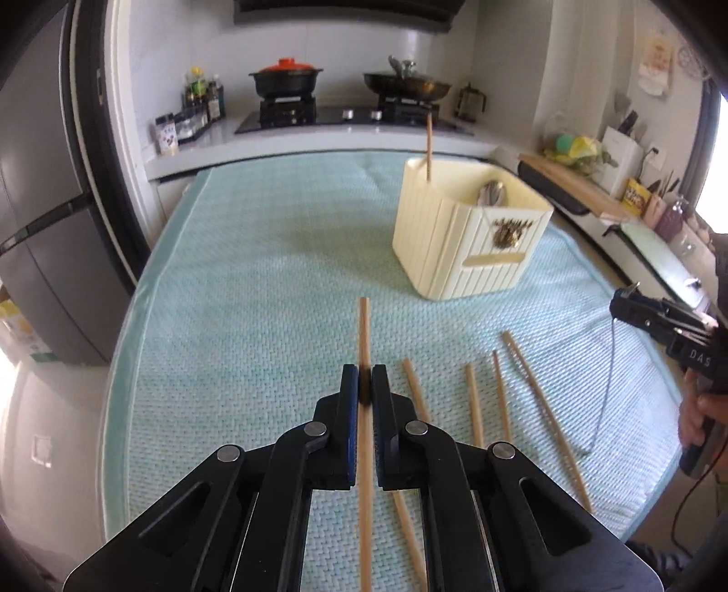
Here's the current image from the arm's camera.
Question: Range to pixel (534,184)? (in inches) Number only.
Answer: 23.8

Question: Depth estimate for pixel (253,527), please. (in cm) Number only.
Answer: 3.9

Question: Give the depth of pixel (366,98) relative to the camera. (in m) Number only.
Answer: 1.015

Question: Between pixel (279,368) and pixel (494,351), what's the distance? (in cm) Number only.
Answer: 21.7

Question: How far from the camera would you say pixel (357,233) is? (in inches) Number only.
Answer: 15.9

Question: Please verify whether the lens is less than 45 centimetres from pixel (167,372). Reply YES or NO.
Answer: YES

